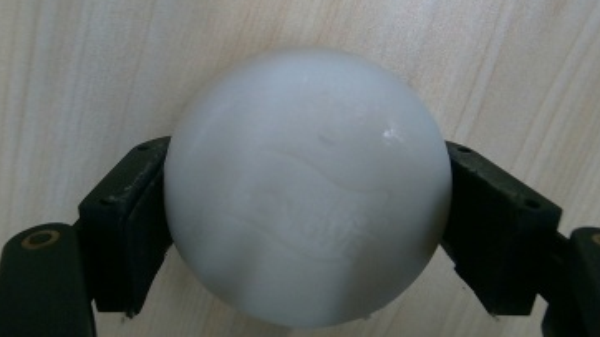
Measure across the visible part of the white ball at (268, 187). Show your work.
Actual span: about 6.1 cm
Opposite edges: (166, 187), (450, 187)
Span in pixels = 450 - 166 = 284 px
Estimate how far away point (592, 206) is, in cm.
12.5
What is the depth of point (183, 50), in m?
0.111
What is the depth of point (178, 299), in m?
0.127
